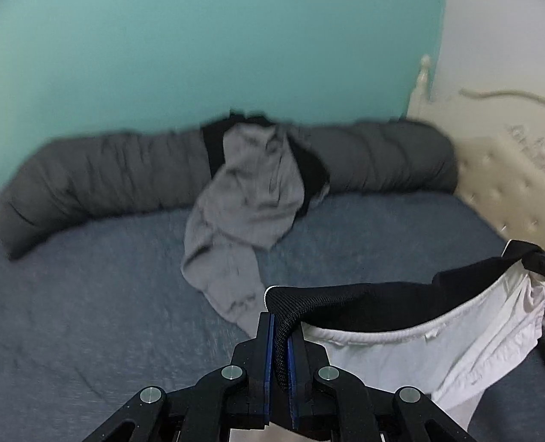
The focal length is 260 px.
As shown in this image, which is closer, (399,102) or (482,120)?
(482,120)

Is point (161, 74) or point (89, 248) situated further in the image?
point (161, 74)

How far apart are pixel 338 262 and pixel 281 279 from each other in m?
0.161

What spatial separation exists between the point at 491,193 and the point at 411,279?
0.588m

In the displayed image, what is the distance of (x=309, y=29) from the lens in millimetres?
857

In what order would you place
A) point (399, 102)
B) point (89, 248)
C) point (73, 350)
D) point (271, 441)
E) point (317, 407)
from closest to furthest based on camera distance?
point (317, 407) < point (271, 441) < point (73, 350) < point (89, 248) < point (399, 102)

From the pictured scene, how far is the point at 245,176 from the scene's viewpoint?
753 millimetres

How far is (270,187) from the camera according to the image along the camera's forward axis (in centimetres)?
77.1

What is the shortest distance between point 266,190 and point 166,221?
0.992 feet

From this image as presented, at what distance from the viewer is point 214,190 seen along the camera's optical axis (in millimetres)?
725

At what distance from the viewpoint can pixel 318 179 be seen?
0.819 meters

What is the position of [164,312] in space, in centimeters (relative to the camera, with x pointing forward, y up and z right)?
(49.3, -18.4, -22.6)

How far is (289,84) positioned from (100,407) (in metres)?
1.179

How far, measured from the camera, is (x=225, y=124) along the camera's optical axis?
2.698ft

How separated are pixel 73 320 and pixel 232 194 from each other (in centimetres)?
53.0

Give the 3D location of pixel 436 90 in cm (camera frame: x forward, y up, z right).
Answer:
(105.1, 70.0, 82.4)

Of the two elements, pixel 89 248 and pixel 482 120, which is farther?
pixel 482 120

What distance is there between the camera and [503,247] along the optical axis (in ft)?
2.322

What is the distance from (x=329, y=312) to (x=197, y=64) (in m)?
1.022

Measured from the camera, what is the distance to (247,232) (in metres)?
0.683

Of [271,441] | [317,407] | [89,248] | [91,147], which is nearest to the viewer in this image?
[317,407]

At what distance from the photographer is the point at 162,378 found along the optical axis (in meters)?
0.379

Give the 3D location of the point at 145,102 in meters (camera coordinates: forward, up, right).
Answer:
(0.869, 0.473, -0.489)
